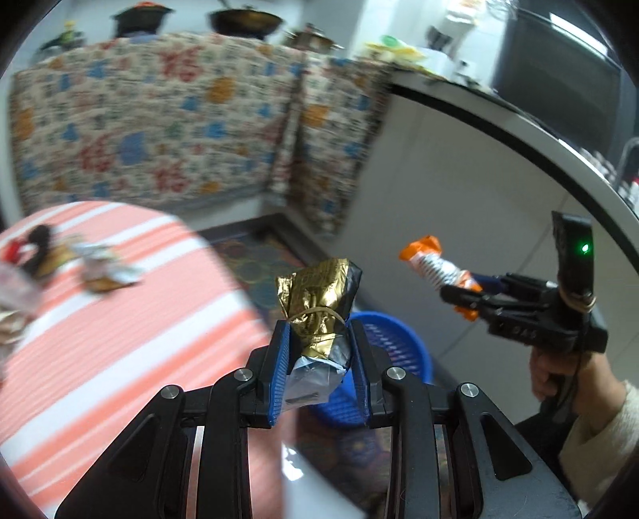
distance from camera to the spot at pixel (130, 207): 32.6 centimetres
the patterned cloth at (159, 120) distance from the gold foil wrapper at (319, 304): 71.1 centimetres
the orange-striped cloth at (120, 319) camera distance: 19.1 centimetres
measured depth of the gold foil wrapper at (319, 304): 12.5 centimetres
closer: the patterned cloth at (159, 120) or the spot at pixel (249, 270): The patterned cloth at (159, 120)
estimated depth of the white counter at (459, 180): 50.9 centimetres
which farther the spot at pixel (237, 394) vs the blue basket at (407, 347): The blue basket at (407, 347)
